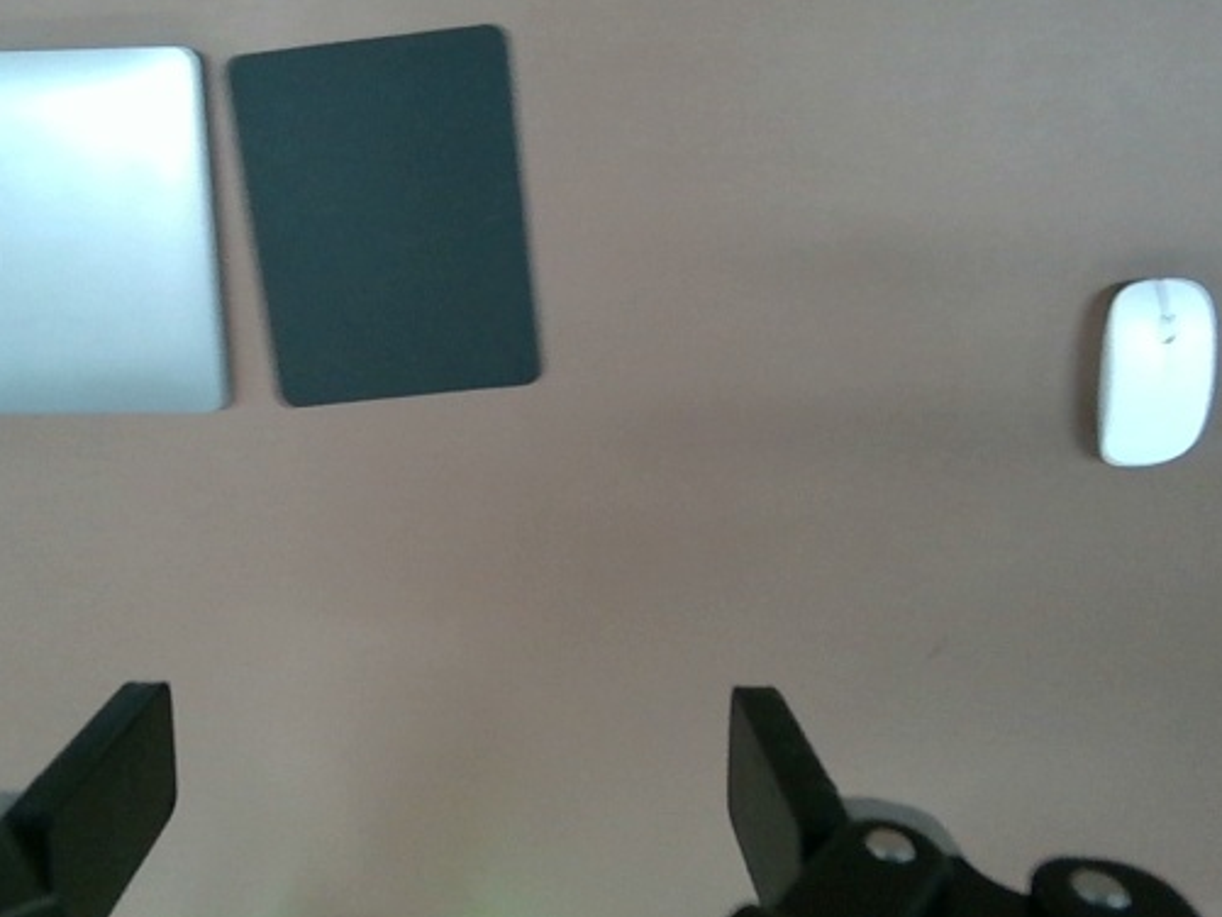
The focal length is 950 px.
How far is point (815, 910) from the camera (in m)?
0.090
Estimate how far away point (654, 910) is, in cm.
66.1
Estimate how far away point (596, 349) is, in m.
0.568
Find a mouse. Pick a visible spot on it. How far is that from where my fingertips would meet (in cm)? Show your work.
Where the fingertips would meet: pixel (450, 736), depth ≈ 16.4 cm
Mouse: pixel (1152, 371), depth ≈ 54.3 cm
Forward = object depth − fingertip depth = 54.3 − 16.4 = 37.9 cm
Right of the fingertips ≈ 38.3 cm
Down from the fingertips ≈ -6.6 cm
Distance = √(forward² + right² + down²) = √(37.9² + 38.3² + (-6.6)²) = 54.3 cm
